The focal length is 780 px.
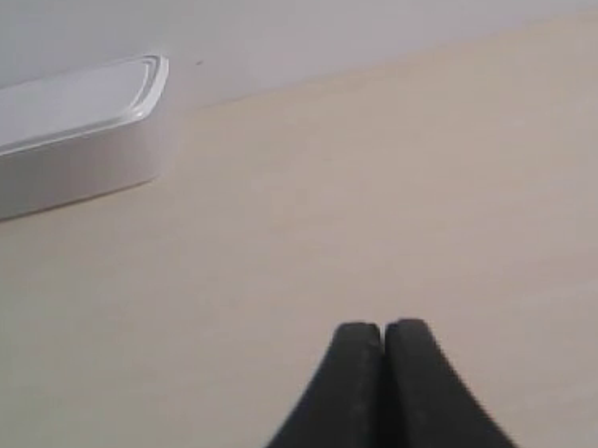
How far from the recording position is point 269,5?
2.170ft

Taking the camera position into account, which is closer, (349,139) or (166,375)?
(166,375)

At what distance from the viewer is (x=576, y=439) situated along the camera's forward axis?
12.61 inches

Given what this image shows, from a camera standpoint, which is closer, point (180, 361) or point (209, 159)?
point (180, 361)

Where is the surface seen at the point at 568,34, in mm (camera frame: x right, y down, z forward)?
(224, -158, 628)

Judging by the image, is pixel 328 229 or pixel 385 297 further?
pixel 328 229

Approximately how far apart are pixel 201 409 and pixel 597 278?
0.207 meters

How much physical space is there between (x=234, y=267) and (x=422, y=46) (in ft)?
1.001

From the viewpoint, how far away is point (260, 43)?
68.2 centimetres

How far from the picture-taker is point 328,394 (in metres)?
0.095

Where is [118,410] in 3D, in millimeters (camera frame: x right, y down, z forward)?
(-89, 93, 414)

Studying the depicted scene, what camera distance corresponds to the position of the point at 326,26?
671mm

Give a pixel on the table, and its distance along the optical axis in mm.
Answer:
(579, 210), 437 mm

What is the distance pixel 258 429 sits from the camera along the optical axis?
37.5 centimetres

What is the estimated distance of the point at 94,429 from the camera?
408 mm

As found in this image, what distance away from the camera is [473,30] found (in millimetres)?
673

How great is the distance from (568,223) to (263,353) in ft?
0.598

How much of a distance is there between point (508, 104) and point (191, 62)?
0.939 feet

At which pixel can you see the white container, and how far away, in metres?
(51, 137), 0.598 metres
